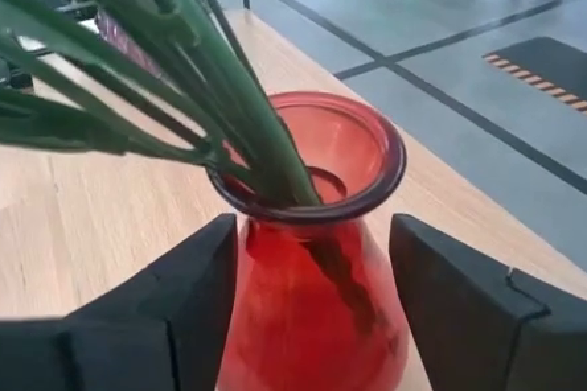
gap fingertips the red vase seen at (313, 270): 0.007 m.
